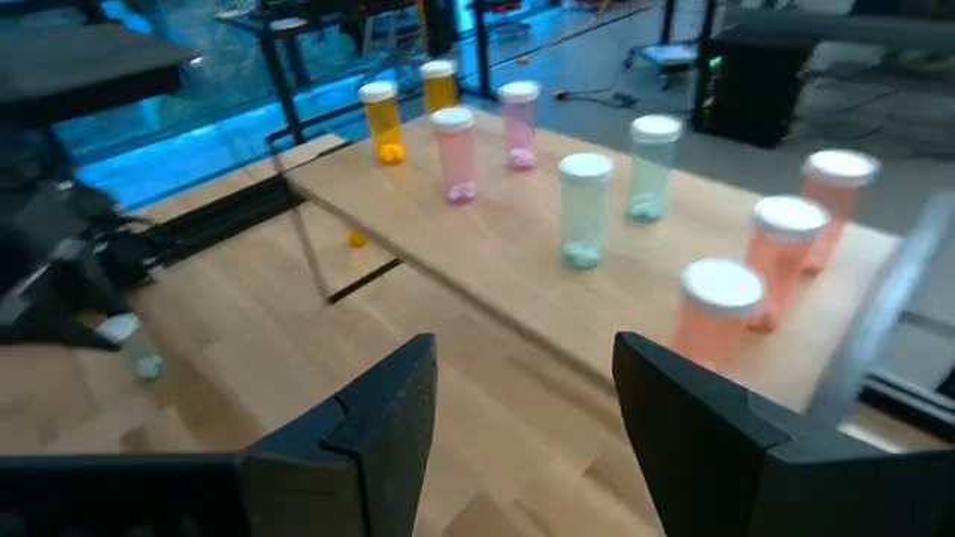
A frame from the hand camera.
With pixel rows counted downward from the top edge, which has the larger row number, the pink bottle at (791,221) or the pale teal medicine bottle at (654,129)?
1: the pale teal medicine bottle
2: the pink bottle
2

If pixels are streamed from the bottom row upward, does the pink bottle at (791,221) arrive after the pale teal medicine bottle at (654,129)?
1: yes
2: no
2

